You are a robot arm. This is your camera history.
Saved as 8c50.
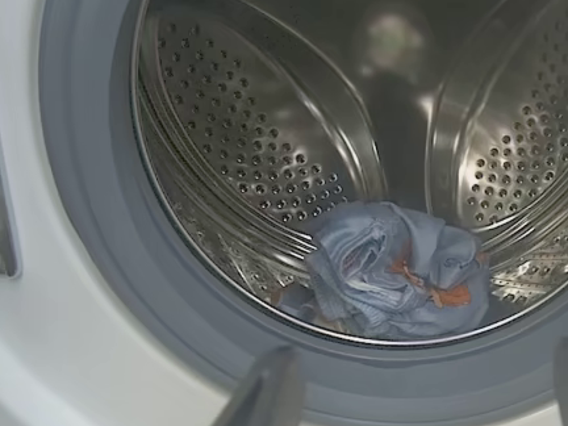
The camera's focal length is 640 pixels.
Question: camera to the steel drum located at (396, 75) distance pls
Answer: 63.1 cm

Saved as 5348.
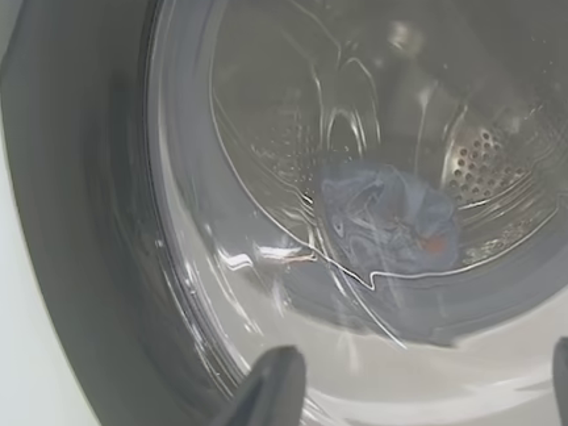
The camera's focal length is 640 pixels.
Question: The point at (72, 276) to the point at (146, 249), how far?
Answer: 4.7 cm

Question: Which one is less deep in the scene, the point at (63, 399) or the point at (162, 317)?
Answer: the point at (162, 317)

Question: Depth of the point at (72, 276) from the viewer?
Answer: 43.4 cm

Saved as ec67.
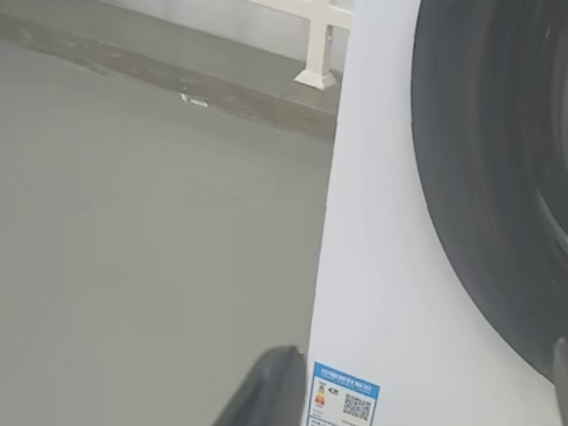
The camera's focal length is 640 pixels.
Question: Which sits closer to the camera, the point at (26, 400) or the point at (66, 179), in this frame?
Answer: the point at (26, 400)

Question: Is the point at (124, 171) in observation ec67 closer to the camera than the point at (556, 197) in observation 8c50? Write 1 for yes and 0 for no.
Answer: 0

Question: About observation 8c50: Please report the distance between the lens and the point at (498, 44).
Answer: 60.2 cm

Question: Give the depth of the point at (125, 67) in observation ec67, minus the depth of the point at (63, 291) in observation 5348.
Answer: 109.9 cm

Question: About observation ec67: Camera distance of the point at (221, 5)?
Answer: 154.9 cm

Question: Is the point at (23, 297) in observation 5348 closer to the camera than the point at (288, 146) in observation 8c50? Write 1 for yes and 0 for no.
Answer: 1

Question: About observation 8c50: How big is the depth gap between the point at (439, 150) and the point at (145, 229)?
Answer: 30.0 cm

